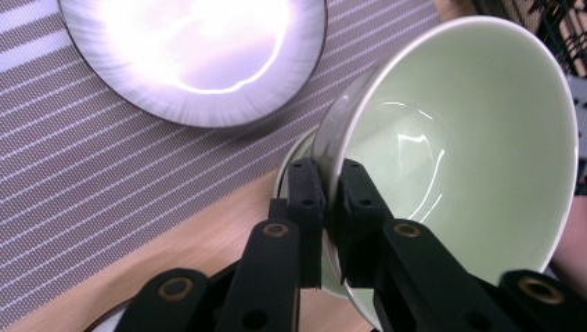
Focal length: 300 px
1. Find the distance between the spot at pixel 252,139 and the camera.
10.0 inches
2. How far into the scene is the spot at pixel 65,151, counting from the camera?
8.5 inches
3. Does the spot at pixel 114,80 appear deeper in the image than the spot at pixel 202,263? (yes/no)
no
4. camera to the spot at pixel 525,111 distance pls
6.0 inches
